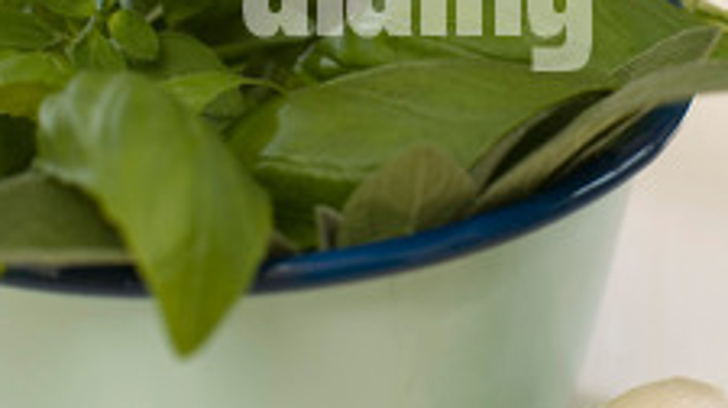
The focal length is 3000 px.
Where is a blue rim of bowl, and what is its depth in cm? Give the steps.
Location: (409, 244)
Edge pixels: (8, 283), (674, 134)
Apparent size = √((674 − 8)² + (283 − 134)²) = 682 px
Real size ≈ 8.2 cm
Depth = focal length × real size / apparent size = 3000 × 8.2 / 682 = 36.1 cm
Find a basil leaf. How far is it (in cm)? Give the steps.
Location: (393, 124)
Edge pixels: (241, 157), (603, 82)
Apparent size = √((603 − 241)² + (157 − 82)²) = 370 px
Real size ≈ 4.5 cm
Depth = focal length × real size / apparent size = 3000 × 4.5 / 370 = 36.5 cm
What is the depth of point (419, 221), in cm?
36.0
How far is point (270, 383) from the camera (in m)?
0.367
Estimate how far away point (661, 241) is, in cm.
49.8
